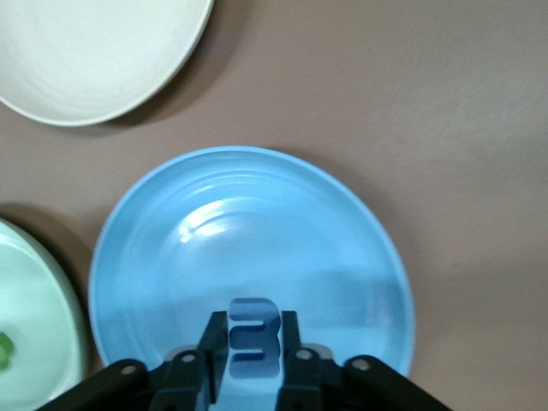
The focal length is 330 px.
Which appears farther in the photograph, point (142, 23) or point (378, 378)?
point (142, 23)

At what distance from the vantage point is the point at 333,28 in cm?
19.8

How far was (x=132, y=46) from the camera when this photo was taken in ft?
0.73

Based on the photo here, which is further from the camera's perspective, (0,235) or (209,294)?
(0,235)

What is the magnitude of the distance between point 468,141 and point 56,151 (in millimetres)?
280

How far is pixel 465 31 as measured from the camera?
183 mm

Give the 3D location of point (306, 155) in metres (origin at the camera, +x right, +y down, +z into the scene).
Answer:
(0.019, -0.032, 0.206)

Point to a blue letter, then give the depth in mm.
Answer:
[254,337], 147 mm

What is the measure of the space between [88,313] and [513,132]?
0.31 meters

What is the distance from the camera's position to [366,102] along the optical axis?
197 mm

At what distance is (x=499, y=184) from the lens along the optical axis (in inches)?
7.28

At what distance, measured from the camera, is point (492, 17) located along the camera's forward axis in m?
0.18

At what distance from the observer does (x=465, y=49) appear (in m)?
0.18

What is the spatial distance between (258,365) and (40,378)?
0.702 ft

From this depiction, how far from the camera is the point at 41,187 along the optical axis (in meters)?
0.25

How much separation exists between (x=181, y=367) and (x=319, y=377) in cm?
4.6

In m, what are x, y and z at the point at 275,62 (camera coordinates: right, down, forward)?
(0.000, -0.091, 0.206)

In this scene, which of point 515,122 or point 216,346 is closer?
point 216,346
